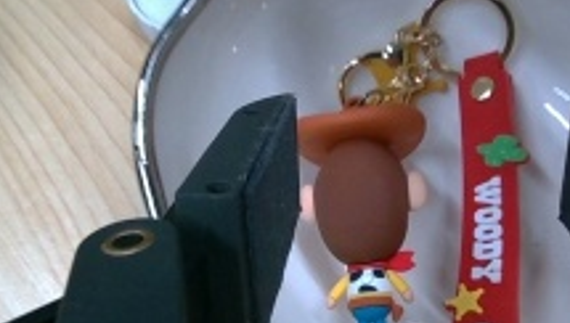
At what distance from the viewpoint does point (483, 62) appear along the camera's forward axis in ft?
0.566

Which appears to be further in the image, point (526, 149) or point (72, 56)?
point (72, 56)

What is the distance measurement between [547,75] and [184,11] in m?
0.108

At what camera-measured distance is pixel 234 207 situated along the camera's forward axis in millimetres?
75

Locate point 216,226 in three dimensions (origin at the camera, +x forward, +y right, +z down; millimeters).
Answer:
(76, -8, 8)

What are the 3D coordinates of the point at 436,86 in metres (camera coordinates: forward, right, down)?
(0.176, 0.048, -0.024)

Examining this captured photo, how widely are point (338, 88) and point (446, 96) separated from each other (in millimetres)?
35

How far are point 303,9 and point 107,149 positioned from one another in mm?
106

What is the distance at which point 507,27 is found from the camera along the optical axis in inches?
6.56

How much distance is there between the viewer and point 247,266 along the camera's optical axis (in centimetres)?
7.7

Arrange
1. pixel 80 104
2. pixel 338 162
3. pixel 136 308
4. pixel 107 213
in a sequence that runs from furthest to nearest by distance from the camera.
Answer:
pixel 80 104
pixel 107 213
pixel 338 162
pixel 136 308

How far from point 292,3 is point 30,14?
15.5cm

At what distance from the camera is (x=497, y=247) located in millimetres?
149

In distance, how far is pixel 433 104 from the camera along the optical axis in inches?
6.97

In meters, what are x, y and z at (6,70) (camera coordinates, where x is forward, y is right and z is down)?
(0.254, -0.111, -0.038)

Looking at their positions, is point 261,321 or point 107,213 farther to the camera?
point 107,213

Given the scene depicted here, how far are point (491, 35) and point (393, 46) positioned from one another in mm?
31

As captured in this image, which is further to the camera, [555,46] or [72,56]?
[72,56]

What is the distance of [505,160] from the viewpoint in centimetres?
16.1

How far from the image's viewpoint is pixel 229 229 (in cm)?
7.6

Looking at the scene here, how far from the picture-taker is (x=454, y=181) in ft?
0.558

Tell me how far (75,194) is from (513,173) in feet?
0.508

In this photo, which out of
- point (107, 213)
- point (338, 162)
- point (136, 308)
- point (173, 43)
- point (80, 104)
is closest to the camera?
point (136, 308)
